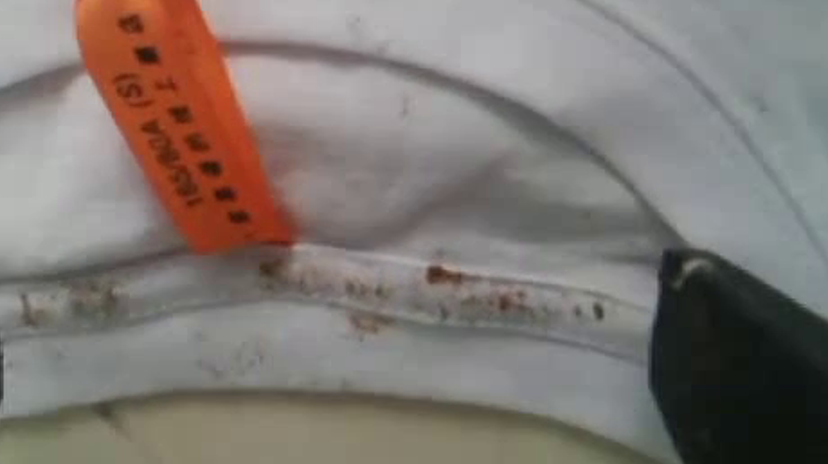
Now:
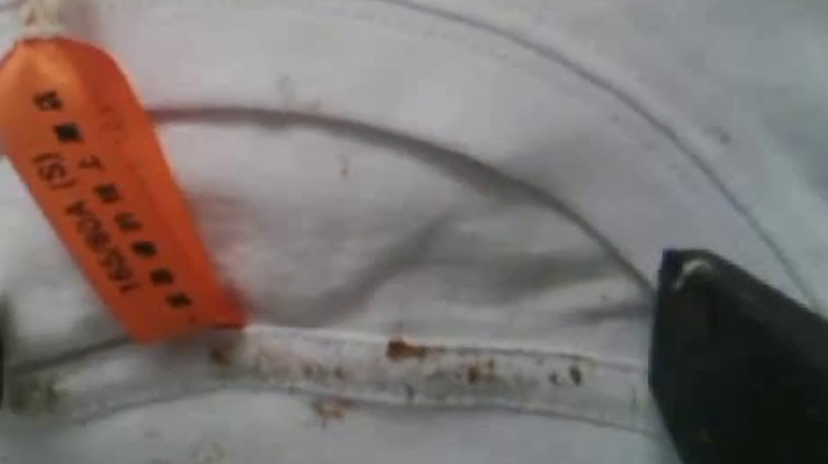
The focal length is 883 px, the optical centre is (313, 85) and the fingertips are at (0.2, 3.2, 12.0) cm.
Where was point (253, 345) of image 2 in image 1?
[301, 262]
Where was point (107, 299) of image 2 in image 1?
[171, 211]
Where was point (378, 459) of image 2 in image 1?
[408, 372]
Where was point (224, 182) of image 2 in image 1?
[288, 113]
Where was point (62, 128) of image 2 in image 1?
[142, 51]
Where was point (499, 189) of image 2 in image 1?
[548, 140]
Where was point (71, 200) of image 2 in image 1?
[146, 118]
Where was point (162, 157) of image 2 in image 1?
[232, 86]
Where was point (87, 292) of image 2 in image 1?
[153, 204]
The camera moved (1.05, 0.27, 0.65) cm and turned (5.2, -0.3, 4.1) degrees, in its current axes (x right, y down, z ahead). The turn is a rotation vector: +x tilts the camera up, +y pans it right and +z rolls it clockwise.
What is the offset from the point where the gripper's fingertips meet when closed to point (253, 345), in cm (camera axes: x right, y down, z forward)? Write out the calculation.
In image 1: (301, 262)
Lens distortion: small
With the camera's turn undone = (301, 262) rotated by (-5.2, 0.3, -4.1) degrees = (321, 347)
Shift in x = 321 - 253 = 68 px
Pixels from centre = 321 - 313 = 8 px
Depth = (focal length × move right - pixels from centre × move ahead) / shift = (883 × 1.05 - 8 × 0.65) / 68 = (927.15 - 5.2) / 68 = 921.95 / 68 = 13.6 cm
Right of the camera = (x - centre x) × depth / focal length = (253 - 313) × 13.6 / 883 = -0.9 cm
Down from the camera = (y - centre y) × depth / focal length = (345 - 85) × 13.6 / 883 = 4.0 cm
From the fingertips = (right, down, depth) - fingertips = (-0.9, 4.0, 13.6) - (0.2, 3.2, 12.0) = (-1.1, 0.8, 1.6) cm
Between the fingers? maybe
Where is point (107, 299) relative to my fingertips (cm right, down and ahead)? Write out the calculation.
In image 1: (171, 211)
Lens distortion: small
With the camera's turn undone = (171, 211) rotated by (-5.2, 0.3, -4.1) degrees = (186, 304)
Shift in x = 186 - 107 = 79 px
Pixels from centre = 186 - 313 = -127 px
Depth = (focal length × move right - pixels from centre × move ahead) / shift = (883 × 1.05 - (-127) × 0.65) / 79 = (927.15 - (-82.55)) / 79 = 1009.7 / 79 = 12.8 cm
Right of the camera = (x - centre x) × depth / focal length = (107 - 313) × 12.8 / 883 = -3.0 cm
Down from the camera = (y - centre y) × depth / focal length = (299 - 85) × 12.8 / 883 = 3.1 cm
From the fingertips = (right, down, depth) - fingertips = (-3.0, 3.1, 12.8) - (0.2, 3.2, 12.0) = (-3.2, -0.1, 0.8) cm
Between the fingers? maybe
